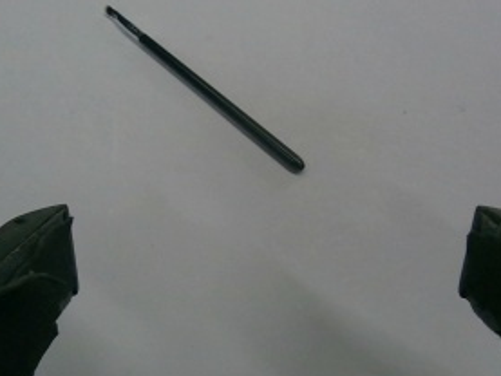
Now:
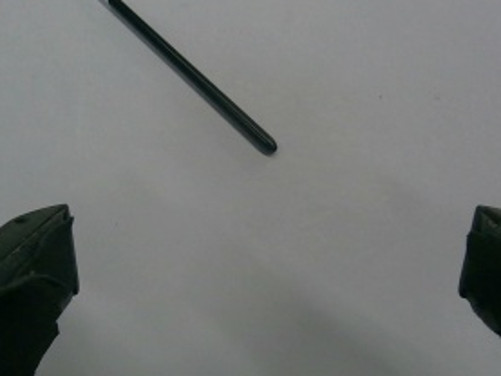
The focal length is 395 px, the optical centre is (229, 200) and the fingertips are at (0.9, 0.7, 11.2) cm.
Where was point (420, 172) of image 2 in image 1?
[448, 183]
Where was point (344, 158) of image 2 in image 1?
[371, 172]
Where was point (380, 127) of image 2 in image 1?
[405, 141]
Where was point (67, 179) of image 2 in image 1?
[104, 203]
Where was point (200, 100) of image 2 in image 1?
[227, 125]
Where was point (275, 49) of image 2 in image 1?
[298, 73]
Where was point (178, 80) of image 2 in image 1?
[206, 107]
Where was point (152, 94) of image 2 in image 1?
[182, 122]
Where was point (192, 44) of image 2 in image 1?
[218, 73]
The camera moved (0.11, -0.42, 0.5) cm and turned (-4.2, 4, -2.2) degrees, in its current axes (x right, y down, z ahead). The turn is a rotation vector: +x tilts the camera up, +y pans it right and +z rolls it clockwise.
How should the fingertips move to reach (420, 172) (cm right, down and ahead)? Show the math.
Same point in image 1: (448, 183)
Lens distortion: small
Corrected for the turn = (448, 183) rotated by (4.2, -4, 2.2) degrees = (415, 163)
Parallax in y = 163 - 172 = -9 px, too small to triangulate
Depth by eye ≈ 16.3 cm
Right of the camera = (x - centre x) * depth / focal length = (420 - 229) * 16.3 / 395 = 7.9 cm
Down from the camera = (y - centre y) * depth / focal length = (172 - 200) * 16.3 / 395 = -1.2 cm
Offset = (right, down, depth) - fingertips = (7.9, -1.2, 16.3) - (0.9, 0.7, 11.2) = (7.0, -1.9, 5.1) cm
Between the fingers? no
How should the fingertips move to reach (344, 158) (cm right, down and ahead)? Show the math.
Same point in image 1: (371, 172)
Lens distortion: small
Corrected for the turn = (371, 172) rotated by (4.2, -4, 2.2) degrees = (343, 149)
Parallax in y = 149 - 158 = -9 px, too small to triangulate
Depth by eye ≈ 16.6 cm
Right of the camera = (x - centre x) * depth / focal length = (344 - 229) * 16.6 / 395 = 4.8 cm
Down from the camera = (y - centre y) * depth / focal length = (158 - 200) * 16.6 / 395 = -1.8 cm
Offset = (right, down, depth) - fingertips = (4.8, -1.8, 16.6) - (0.9, 0.7, 11.2) = (3.9, -2.5, 5.4) cm
Between the fingers? no
